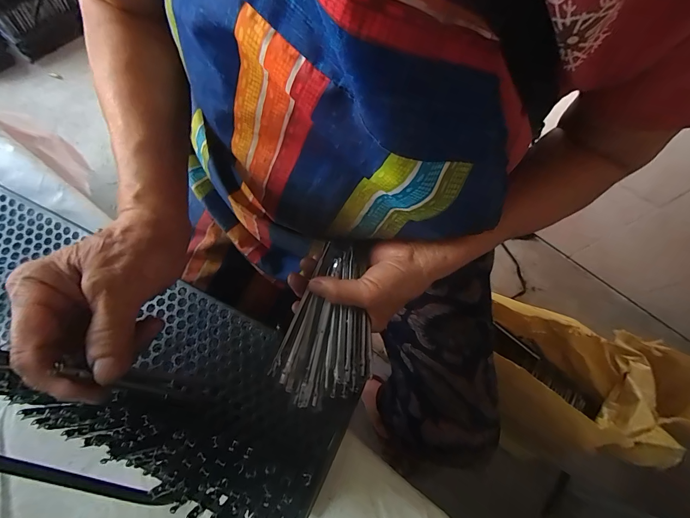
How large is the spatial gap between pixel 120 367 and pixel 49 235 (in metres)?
0.252

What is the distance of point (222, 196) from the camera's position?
1.304 feet

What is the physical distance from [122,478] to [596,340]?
2.561 feet

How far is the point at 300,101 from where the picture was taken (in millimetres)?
180

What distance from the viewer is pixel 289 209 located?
0.980 feet

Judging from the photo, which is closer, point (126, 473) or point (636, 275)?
point (126, 473)

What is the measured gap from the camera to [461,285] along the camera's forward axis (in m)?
0.412

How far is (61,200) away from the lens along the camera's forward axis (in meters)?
0.435

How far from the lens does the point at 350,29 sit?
0.123m

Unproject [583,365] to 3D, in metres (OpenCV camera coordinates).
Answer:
(0.498, 0.223, 0.691)

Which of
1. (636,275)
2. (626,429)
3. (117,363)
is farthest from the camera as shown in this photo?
(636,275)

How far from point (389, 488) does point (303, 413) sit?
143mm

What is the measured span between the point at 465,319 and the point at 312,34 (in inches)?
13.49

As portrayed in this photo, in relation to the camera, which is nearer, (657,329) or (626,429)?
(626,429)

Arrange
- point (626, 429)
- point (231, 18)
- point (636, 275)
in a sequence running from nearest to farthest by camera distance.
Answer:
1. point (231, 18)
2. point (626, 429)
3. point (636, 275)

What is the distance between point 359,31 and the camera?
0.124 m

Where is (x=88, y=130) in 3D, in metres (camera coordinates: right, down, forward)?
(-0.898, -0.450, 1.155)

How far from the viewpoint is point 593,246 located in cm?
95.2

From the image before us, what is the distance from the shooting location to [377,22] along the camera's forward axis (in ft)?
0.399

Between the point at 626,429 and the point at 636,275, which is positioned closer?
the point at 626,429

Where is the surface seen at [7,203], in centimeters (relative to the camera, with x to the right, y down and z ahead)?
(-35.3, -5.8, 34.6)

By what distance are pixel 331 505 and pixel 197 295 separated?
0.250 m

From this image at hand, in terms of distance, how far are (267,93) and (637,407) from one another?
76.1 cm
